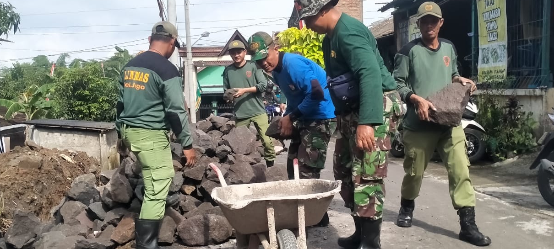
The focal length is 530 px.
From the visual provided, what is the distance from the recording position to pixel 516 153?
28.1ft

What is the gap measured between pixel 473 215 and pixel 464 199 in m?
0.17

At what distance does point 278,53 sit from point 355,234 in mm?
1688

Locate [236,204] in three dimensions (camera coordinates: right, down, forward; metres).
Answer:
(-0.23, 0.46, 3.02)

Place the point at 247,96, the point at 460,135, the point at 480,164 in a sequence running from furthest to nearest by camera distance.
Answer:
the point at 480,164
the point at 247,96
the point at 460,135

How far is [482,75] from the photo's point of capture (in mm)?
10413

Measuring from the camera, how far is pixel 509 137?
8.66 metres

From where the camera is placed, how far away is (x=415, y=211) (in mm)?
5293

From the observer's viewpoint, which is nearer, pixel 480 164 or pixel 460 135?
pixel 460 135

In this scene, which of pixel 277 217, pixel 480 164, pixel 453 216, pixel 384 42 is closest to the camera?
pixel 277 217

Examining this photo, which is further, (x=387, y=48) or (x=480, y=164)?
(x=387, y=48)

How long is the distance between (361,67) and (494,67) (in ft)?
24.8

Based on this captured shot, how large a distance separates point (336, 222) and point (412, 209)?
2.30 ft

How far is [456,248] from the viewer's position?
3.99 m

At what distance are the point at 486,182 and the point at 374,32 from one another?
14.4 meters

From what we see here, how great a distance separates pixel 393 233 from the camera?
444cm

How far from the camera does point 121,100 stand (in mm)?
4468

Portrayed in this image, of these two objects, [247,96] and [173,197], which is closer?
[173,197]

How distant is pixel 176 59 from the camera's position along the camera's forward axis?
15846 mm

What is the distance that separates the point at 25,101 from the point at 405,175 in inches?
605

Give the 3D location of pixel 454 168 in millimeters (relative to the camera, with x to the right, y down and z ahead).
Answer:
(1413, 354, 4183)

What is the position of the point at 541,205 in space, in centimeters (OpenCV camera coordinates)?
(278, 86, 550)

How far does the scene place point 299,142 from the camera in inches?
184
